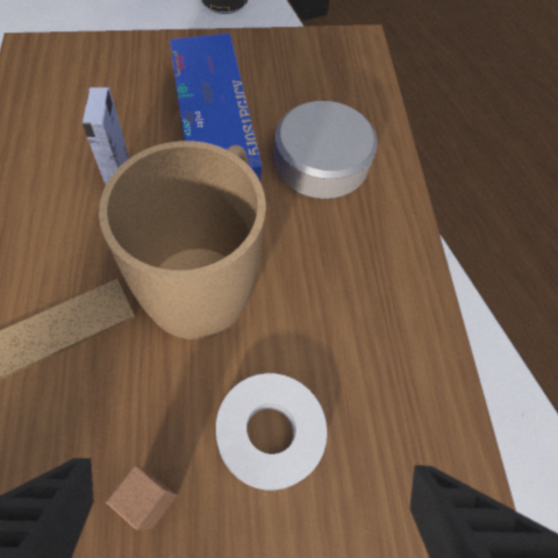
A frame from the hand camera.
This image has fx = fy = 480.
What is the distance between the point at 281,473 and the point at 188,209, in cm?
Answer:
roughly 19 cm
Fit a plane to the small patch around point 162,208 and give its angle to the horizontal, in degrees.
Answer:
roughly 88 deg
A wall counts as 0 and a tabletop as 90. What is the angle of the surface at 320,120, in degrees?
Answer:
roughly 90 deg
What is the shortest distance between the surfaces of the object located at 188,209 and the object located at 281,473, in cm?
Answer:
roughly 4 cm
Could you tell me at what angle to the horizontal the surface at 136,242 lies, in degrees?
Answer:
roughly 87 deg
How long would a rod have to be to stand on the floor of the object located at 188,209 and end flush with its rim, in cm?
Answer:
roughly 11 cm
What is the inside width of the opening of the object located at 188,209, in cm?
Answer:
roughly 8 cm
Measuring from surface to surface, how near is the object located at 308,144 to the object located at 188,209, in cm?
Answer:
roughly 5 cm
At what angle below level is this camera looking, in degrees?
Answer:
roughly 63 deg
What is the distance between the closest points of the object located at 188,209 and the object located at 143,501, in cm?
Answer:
roughly 9 cm
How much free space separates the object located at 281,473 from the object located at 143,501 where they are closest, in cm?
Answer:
roughly 4 cm
